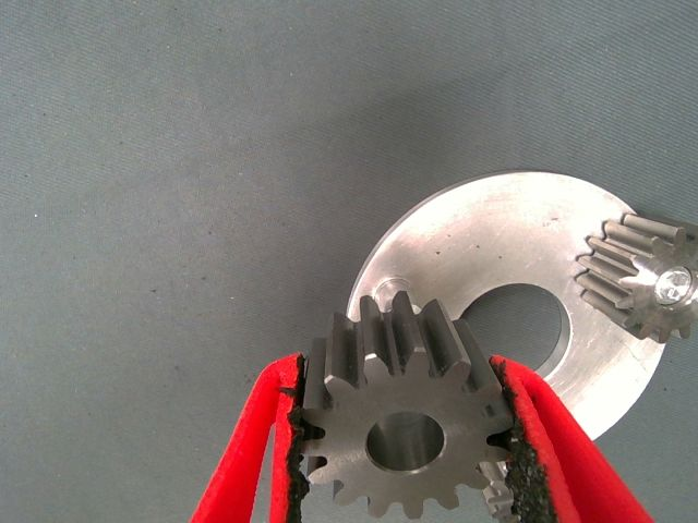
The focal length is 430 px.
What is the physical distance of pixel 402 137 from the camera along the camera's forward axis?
6.24 inches

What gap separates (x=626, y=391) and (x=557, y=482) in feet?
0.525

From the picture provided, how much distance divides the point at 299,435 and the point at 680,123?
187 mm

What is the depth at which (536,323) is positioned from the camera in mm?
186

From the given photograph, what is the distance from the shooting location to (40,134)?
0.148 m

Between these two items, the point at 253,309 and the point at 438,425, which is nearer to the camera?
the point at 438,425

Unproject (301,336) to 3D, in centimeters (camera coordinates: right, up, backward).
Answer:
(-2.3, -2.9, -17.9)

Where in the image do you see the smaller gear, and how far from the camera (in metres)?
(406, 437), 0.088 metres

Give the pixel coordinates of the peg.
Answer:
(387,292)

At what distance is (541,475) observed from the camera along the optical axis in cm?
6.8

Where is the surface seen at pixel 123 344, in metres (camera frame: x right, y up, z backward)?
(-0.096, -0.032, -0.174)

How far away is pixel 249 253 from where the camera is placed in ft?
0.548

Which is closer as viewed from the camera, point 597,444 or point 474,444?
point 474,444

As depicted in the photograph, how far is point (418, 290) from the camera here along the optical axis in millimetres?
171

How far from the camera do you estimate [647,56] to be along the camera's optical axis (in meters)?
0.158

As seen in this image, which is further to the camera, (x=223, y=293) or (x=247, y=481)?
(x=223, y=293)

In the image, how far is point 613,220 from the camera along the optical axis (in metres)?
0.167
